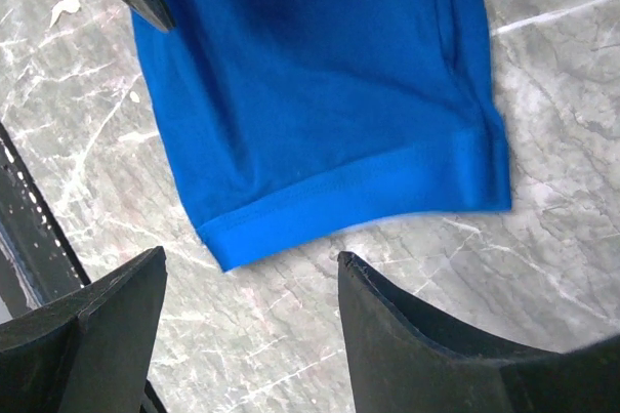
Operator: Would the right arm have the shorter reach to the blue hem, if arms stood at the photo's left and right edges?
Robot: yes
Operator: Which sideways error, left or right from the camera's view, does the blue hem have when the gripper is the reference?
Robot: right
